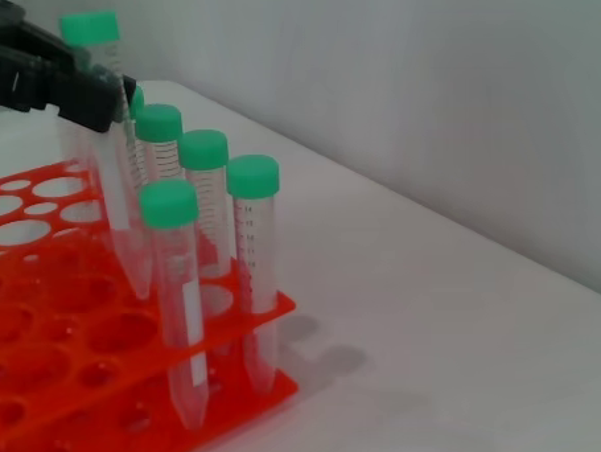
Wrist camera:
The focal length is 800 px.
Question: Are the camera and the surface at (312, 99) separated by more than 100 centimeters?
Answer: No.

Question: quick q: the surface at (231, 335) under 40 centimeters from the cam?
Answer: Yes.

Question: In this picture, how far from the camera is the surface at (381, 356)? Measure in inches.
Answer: About 16.4 inches.

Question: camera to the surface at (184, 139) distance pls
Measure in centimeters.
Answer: About 32.9 centimeters.

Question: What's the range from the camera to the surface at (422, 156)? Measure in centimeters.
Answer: About 56.4 centimeters.

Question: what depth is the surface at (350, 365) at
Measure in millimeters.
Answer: About 412 millimeters.

